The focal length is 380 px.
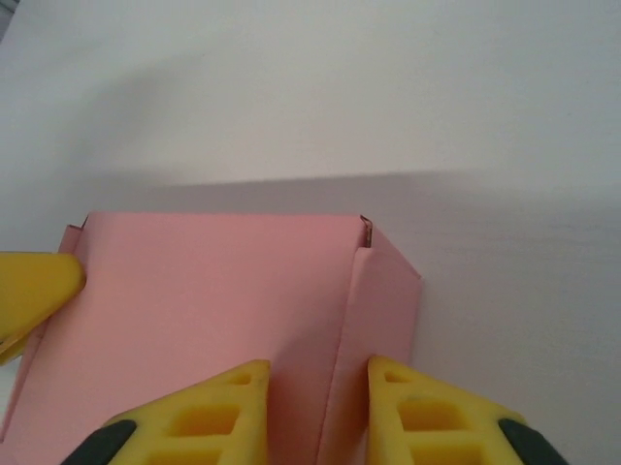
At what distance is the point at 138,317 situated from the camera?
12.9cm

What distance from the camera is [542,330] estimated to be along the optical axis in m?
0.101

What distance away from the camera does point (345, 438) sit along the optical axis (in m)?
0.088

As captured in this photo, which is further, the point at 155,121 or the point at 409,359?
the point at 155,121

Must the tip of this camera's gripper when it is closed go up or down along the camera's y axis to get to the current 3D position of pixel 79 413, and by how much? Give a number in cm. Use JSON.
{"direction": "down", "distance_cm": 2.8}

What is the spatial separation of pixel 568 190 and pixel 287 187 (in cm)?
10.2

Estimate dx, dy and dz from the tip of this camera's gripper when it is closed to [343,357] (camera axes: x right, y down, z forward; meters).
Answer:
(0.006, -0.007, -0.007)

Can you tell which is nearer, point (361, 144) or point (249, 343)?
point (249, 343)

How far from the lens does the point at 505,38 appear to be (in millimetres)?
131

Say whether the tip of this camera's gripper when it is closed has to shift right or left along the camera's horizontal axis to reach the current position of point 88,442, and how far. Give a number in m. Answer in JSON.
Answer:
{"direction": "left", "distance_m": 0.036}

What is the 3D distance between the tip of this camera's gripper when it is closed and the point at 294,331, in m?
0.012

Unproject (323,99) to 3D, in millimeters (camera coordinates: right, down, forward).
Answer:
(5, -59, 169)

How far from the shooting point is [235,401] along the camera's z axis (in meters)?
0.070

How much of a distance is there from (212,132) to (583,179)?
0.170m

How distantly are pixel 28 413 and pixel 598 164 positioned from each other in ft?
0.710

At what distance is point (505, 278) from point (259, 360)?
0.241ft

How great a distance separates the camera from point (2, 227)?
332mm

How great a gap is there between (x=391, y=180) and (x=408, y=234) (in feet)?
0.073

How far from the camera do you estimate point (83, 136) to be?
29.6 centimetres

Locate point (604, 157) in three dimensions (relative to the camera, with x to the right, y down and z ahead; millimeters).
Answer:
(82, -21, 105)

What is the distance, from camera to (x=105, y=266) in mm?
147

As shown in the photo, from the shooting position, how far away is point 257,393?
74 millimetres

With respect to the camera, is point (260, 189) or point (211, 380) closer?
point (211, 380)

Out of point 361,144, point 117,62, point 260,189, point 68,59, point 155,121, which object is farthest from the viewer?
point 68,59

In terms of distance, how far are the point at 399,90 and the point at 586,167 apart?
0.233 ft

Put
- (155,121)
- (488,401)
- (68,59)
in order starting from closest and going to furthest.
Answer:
1. (488,401)
2. (155,121)
3. (68,59)

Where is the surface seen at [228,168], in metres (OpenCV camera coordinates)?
(-0.042, -0.032, 0.190)
